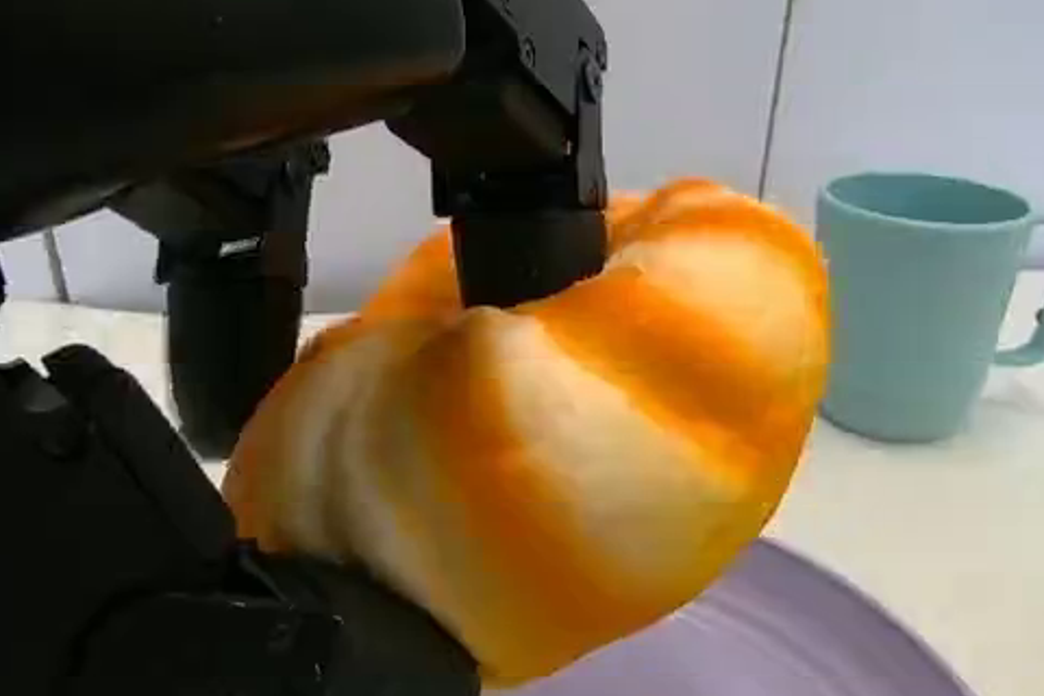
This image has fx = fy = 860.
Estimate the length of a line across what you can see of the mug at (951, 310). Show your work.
Actual size: about 11.4 cm
Endpoints: (951, 177), (951, 436)
Size in the image = 436 - 177 = 259 px
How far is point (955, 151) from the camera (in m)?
0.491
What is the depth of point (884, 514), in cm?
31.8
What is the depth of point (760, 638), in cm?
25.0
